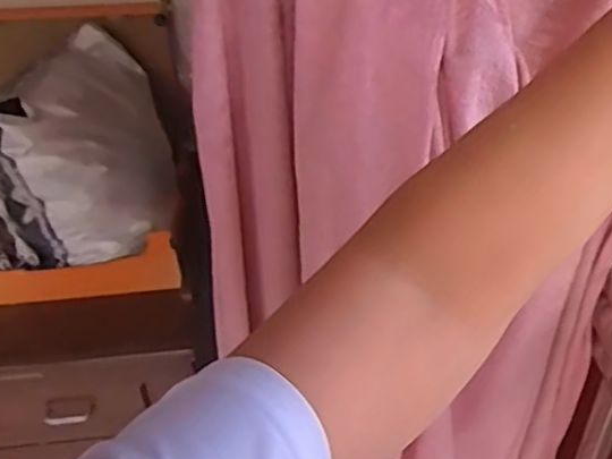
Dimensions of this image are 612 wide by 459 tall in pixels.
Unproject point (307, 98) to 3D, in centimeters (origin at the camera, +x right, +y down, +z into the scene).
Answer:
(0.1, -7.3, 39.9)

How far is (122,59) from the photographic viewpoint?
1088 millimetres

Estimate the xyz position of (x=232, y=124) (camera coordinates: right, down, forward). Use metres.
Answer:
(-0.044, -0.065, 0.443)

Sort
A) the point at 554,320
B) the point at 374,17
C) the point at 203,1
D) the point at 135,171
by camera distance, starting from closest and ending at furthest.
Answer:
the point at 374,17 < the point at 203,1 < the point at 554,320 < the point at 135,171

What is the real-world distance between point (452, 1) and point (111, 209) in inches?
28.12

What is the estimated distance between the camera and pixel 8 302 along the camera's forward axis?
3.458 ft

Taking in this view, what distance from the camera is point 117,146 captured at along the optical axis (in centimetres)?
95.8

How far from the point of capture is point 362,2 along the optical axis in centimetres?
36.6

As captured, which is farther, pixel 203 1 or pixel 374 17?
pixel 203 1

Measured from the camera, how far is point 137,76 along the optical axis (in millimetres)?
1055

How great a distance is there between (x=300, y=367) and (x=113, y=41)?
898mm

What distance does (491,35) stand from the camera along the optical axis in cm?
38.2

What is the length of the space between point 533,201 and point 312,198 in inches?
6.84

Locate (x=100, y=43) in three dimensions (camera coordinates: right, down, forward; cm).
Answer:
(-29.7, -27.0, 106.5)

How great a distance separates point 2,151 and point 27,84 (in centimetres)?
12.5

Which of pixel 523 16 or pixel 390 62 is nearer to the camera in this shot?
pixel 390 62

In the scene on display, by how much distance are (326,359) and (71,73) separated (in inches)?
31.89

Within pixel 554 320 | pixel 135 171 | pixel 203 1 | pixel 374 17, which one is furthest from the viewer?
pixel 135 171

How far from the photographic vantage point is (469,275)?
0.290 metres

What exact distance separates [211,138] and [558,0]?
224mm

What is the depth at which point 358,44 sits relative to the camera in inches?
14.77

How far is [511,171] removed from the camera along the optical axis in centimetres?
28.6

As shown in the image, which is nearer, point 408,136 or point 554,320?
point 408,136
